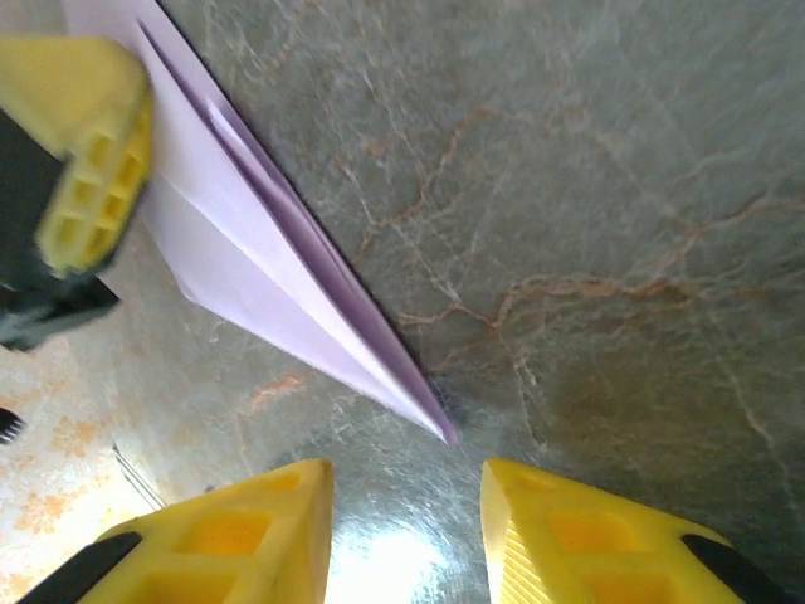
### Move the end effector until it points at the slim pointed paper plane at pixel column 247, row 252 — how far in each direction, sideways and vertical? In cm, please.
Left 4.5cm, up 2.4cm.

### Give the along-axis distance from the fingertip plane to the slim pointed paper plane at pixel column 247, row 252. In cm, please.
Roughly 6.1cm.

